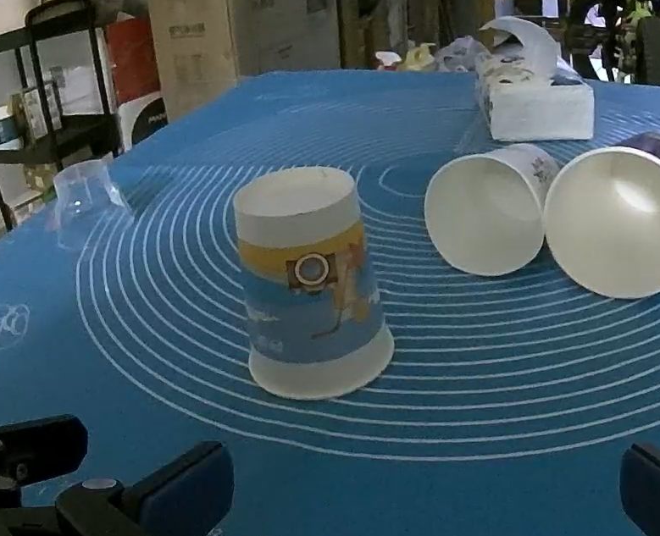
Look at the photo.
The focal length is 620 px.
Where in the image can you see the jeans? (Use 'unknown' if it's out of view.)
unknown
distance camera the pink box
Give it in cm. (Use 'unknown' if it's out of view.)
unknown
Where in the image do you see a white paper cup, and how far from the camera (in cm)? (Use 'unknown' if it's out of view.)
(493,213), 33.2 cm
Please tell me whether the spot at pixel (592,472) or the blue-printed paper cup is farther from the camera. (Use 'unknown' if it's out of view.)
The blue-printed paper cup
